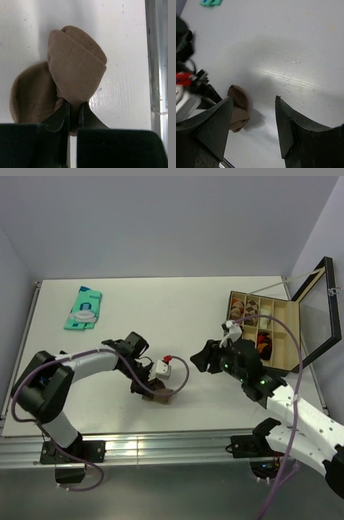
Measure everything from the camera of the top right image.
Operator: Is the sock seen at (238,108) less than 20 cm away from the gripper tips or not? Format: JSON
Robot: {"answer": true}
